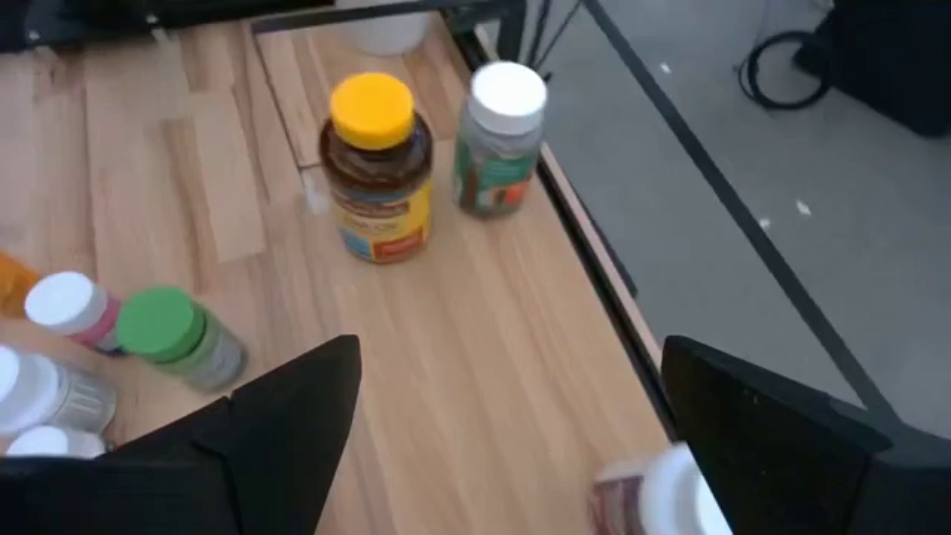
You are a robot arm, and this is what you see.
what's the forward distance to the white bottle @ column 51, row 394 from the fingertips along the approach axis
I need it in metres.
0.152 m
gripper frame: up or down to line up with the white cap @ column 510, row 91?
up
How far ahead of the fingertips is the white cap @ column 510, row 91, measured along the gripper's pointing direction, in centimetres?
24.1 cm
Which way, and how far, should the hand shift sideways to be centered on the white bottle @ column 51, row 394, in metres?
left 0.270 m
